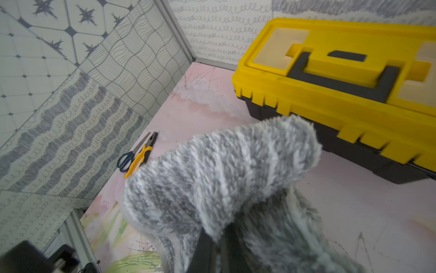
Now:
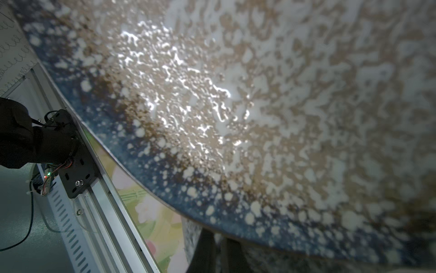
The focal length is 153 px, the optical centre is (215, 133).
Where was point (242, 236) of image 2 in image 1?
out of view
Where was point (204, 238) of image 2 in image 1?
on the gripper
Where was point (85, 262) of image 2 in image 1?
out of view
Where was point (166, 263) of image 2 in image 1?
out of view
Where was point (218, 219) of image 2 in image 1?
moved
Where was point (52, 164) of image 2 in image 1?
out of view
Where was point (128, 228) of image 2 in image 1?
out of view
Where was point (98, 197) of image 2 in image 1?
out of view
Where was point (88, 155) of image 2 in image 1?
out of view
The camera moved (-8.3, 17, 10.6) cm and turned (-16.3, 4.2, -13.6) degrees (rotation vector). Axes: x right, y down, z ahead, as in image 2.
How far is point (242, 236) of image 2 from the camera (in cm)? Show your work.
Match in image 1: out of view, so can't triangulate
Depth by eye ~ 6.6 cm
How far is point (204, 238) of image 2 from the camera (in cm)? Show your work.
Match in image 1: it moves with the camera, so can't triangulate
Depth by eye ~ 7.1 cm
